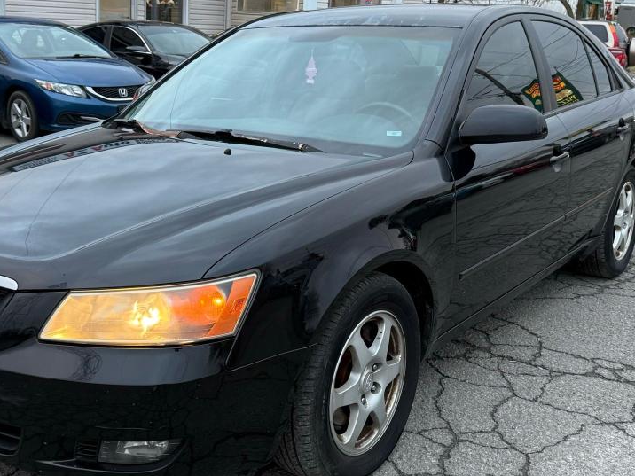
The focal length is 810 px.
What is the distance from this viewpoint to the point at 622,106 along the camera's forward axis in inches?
188

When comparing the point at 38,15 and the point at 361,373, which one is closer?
the point at 361,373

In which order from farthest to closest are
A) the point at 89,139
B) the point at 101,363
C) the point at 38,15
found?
the point at 38,15 → the point at 89,139 → the point at 101,363

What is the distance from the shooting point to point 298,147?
10.2ft

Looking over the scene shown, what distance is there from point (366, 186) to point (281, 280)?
59cm

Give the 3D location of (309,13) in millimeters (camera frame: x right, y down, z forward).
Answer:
(-44, -1117, 4018)

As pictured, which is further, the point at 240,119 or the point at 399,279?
the point at 240,119

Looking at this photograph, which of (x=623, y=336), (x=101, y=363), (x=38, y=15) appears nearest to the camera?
(x=101, y=363)

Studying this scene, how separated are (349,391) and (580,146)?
210 cm

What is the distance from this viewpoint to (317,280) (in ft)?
7.80

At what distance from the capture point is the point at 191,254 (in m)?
2.22

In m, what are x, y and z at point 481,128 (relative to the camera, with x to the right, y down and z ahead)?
(0.60, -0.40, 3.03)

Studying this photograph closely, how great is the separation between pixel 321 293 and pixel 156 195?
0.65 m

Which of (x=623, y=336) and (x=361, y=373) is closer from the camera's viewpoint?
(x=361, y=373)

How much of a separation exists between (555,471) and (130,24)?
36.8 ft

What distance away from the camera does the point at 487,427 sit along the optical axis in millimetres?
3222

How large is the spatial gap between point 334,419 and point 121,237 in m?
0.94

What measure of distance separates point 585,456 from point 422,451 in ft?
1.93

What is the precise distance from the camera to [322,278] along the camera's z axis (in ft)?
7.84

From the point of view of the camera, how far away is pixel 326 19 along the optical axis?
149 inches

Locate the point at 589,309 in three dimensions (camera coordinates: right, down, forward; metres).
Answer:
(1.49, 0.40, 4.62)

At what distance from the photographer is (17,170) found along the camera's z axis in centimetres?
294

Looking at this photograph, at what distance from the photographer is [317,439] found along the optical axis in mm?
2465
